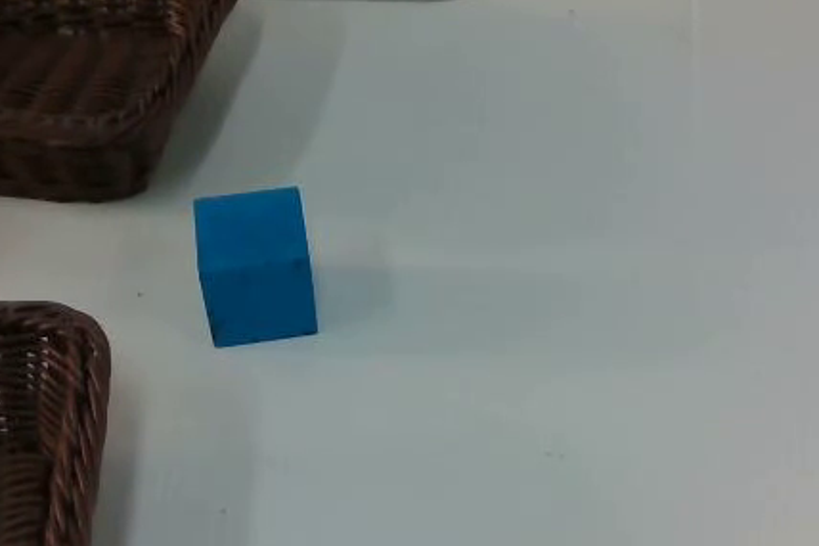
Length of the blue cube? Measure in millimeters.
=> ~67 mm
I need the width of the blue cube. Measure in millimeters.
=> ~48 mm
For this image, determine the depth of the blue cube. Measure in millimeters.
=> ~500 mm
